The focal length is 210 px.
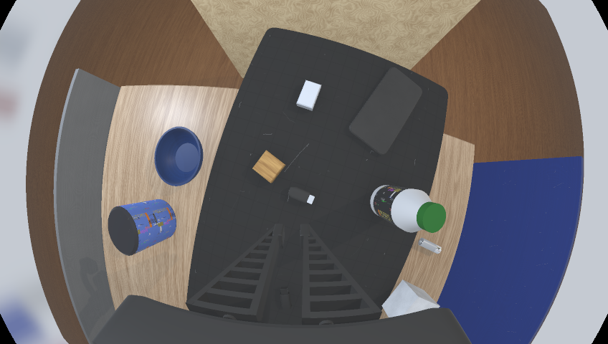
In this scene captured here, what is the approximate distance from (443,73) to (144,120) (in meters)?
1.590

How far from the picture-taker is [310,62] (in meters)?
0.316

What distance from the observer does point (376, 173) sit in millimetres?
315

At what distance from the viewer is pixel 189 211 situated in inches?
12.46

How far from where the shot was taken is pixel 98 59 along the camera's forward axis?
110.9 centimetres

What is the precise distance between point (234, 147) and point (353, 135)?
0.189 meters

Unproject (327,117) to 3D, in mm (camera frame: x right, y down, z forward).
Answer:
(36, -84, 316)

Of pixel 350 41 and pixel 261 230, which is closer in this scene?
pixel 261 230

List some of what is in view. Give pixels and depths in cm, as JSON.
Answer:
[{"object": "phone", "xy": [386, 111], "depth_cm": 30.7}, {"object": "plug", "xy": [300, 195], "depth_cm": 30.1}, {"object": "block", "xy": [269, 166], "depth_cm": 29.8}, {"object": "can", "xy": [140, 225], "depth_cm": 22.1}, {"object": "battery", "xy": [429, 246], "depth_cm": 30.0}, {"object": "bottle", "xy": [408, 208], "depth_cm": 20.2}]

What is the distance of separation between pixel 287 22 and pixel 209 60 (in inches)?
31.15

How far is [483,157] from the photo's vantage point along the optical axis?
1.087 metres

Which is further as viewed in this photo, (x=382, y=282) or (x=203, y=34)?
(x=203, y=34)

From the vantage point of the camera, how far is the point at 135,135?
1.043 ft

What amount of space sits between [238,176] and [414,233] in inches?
12.12

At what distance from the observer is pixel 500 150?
108.7cm

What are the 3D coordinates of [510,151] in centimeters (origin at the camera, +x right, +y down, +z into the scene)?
(165.5, -16.4, 108.6)

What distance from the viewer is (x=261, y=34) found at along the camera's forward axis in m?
0.651

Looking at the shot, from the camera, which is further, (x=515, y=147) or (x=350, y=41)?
(x=515, y=147)
